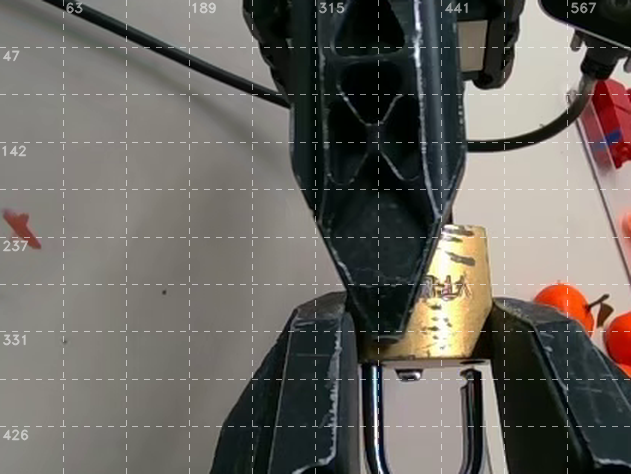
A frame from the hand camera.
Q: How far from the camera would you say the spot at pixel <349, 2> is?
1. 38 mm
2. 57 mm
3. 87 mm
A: 3. 87 mm
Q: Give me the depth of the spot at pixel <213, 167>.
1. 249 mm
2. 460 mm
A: 1. 249 mm
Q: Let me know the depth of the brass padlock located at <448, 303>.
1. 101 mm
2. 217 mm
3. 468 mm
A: 1. 101 mm
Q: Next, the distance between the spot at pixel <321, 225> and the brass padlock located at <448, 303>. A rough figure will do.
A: 29 mm
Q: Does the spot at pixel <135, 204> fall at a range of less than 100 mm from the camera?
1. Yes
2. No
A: 2. No
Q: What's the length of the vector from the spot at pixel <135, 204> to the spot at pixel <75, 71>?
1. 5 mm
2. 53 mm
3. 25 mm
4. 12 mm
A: 2. 53 mm
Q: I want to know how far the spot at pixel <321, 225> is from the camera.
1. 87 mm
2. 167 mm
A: 1. 87 mm
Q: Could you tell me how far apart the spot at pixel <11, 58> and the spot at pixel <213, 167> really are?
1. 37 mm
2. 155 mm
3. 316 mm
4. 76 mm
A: 4. 76 mm
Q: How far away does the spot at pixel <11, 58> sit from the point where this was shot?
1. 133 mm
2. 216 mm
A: 2. 216 mm
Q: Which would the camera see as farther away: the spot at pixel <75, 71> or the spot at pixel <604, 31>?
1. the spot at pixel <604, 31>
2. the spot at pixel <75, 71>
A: 2. the spot at pixel <75, 71>
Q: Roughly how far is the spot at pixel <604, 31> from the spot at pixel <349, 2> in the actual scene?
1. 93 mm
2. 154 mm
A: 1. 93 mm
